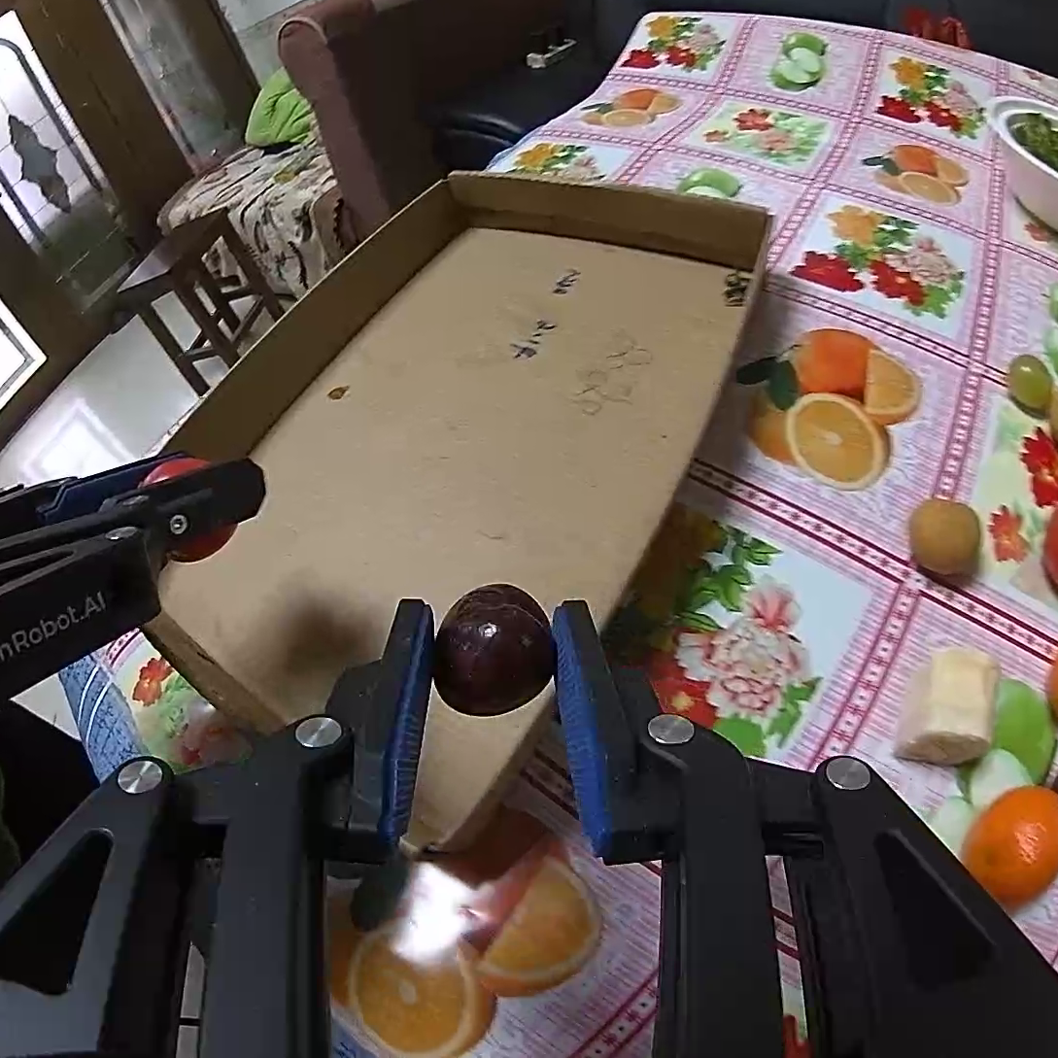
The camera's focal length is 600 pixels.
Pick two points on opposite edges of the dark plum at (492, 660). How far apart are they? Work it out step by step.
True span ≈ 2.7 cm
Edge pixels: (475, 589), (506, 713)
Span in pixels = √((506 − 475)² + (713 − 589)²) = 128 px
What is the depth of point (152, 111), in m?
2.27
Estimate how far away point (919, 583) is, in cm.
16.4
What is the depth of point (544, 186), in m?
0.31
